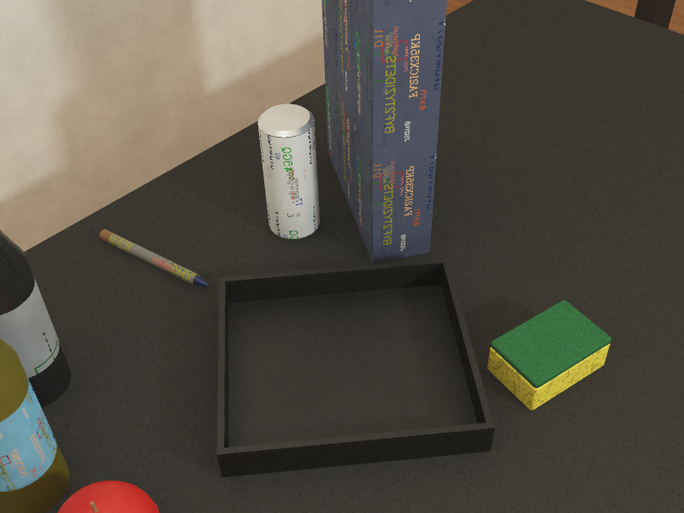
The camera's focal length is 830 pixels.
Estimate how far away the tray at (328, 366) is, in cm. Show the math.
Actual size ≈ 21.2 cm
Edges: (218, 377), (472, 353)
Size in the image = √((472 − 218)² + (377 − 353)²) = 255 px
Depth = focal length × actual size ÷ size in the image = 830 × 21.2 ÷ 255 = 69.0 cm
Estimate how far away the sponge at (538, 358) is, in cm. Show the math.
Actual size ≈ 9.3 cm
Edges: (502, 382), (593, 323)
Size in the image = √((593 − 502)² + (382 − 323)²) = 108 px
Depth = focal length × actual size ÷ size in the image = 830 × 9.3 ÷ 108 = 71.5 cm
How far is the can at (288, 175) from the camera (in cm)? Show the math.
Actual size ≈ 13.8 cm
Edges: (285, 104), (292, 239)
Size in the image = √((292 − 285)² + (239 − 104)²) = 135 px
Depth = focal length × actual size ÷ size in the image = 830 × 13.8 ÷ 135 = 84.8 cm
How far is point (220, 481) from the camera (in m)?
0.646
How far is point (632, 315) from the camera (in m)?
0.763
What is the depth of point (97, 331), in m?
0.764
